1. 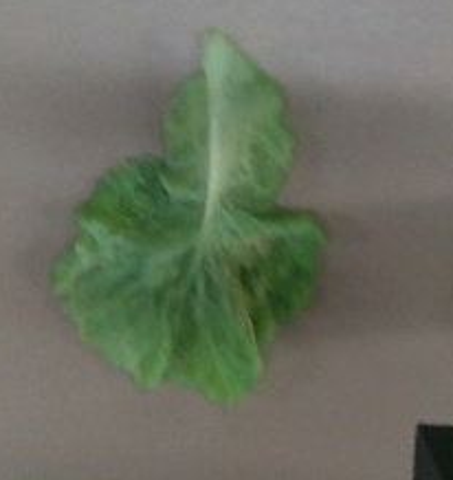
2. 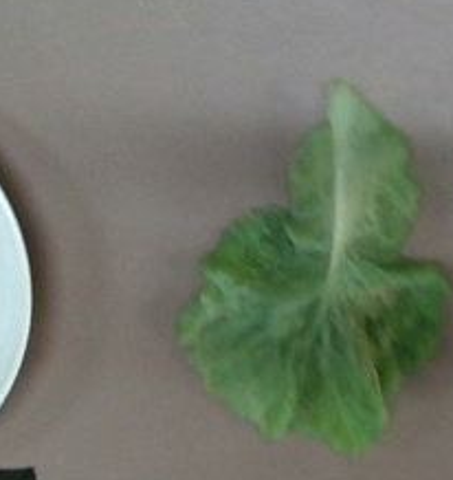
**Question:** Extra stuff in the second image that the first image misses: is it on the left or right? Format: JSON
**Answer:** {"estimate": "left"}

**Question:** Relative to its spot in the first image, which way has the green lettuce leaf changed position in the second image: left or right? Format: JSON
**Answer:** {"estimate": "right"}

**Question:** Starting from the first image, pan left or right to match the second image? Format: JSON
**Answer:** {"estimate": "left"}

